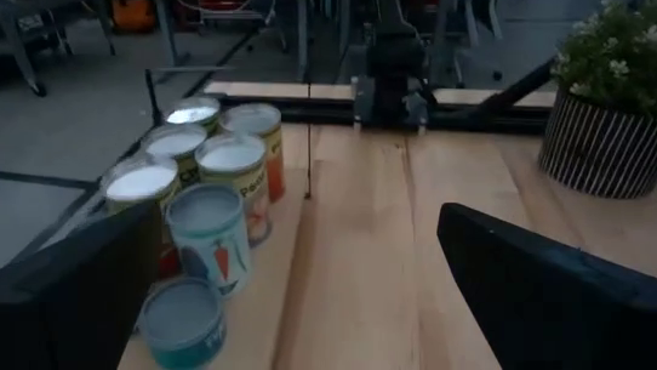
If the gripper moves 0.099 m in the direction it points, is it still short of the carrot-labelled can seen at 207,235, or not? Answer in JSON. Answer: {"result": true}
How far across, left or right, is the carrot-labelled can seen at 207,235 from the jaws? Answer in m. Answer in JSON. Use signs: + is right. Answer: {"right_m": -0.063}
